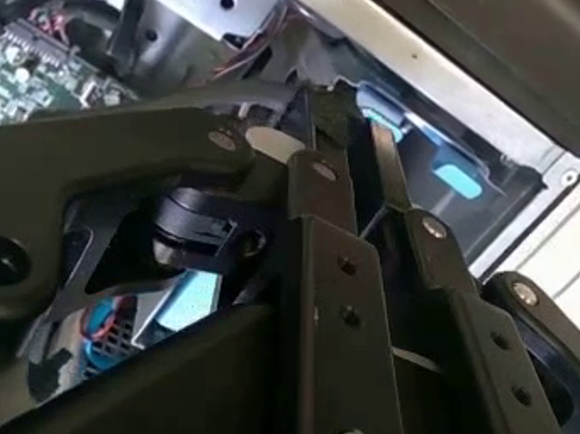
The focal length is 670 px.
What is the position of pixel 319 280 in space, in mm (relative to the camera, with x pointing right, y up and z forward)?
(4, -8, 87)

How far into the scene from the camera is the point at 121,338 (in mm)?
283

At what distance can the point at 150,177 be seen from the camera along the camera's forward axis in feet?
0.312

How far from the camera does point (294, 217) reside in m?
0.103

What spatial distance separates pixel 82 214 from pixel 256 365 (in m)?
0.031

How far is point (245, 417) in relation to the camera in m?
0.072

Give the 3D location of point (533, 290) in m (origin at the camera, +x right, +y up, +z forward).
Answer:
(0.043, -0.013, 0.118)

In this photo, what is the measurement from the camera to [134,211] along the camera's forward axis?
0.103 m

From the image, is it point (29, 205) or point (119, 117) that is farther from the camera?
point (119, 117)

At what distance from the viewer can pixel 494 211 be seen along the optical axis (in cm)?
20.8

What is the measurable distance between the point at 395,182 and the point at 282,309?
0.192 ft

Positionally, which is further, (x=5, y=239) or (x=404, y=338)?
(x=404, y=338)

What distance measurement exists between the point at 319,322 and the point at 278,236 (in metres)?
0.024

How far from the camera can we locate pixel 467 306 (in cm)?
9.6

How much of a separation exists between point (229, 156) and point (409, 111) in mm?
93

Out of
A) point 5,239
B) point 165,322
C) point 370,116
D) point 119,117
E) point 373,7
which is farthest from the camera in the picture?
point 165,322

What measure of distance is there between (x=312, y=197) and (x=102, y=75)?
22.8cm

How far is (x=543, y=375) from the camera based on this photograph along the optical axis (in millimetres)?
105

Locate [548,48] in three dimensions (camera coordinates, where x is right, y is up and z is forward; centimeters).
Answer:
(6.7, 4.3, 16.8)

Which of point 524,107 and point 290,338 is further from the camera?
point 524,107

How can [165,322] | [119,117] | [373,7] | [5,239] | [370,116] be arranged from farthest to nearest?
1. [165,322]
2. [370,116]
3. [373,7]
4. [119,117]
5. [5,239]

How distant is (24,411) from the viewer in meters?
0.066
